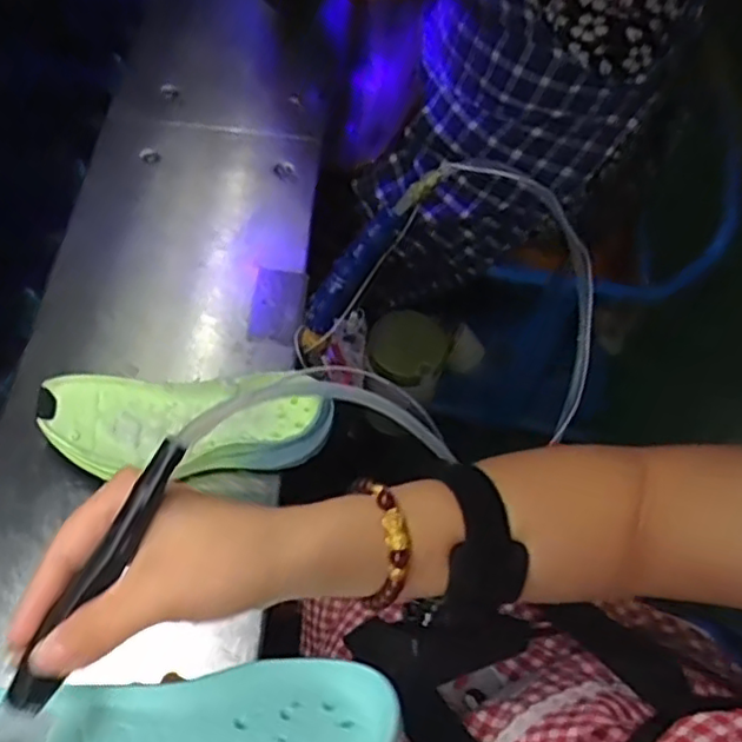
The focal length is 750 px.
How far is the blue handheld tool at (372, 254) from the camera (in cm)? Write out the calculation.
Edge pixels: (439, 166), (302, 364)
Actual span across the line of sight ≈ 19.6 cm
Span in pixels = sqrt((439 - 302)^2 + (364 - 166)^2) = 241 px
Depth = focal length * actual span / span in pixels = 750 * 19.6 / 241 = 61.0 cm
